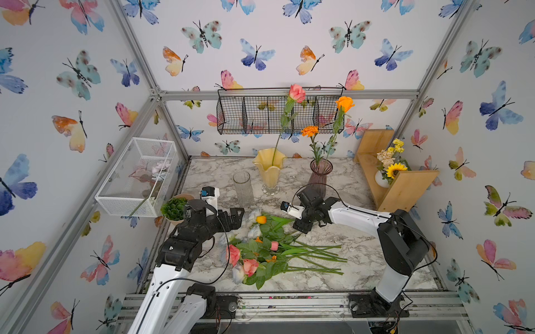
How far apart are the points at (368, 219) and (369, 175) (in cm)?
57.1
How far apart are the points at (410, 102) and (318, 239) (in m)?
0.78
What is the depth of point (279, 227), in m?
0.92
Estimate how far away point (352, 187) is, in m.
1.10
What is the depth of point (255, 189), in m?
1.10
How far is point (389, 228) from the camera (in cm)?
48.5
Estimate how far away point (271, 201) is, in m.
1.05
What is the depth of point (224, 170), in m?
1.18
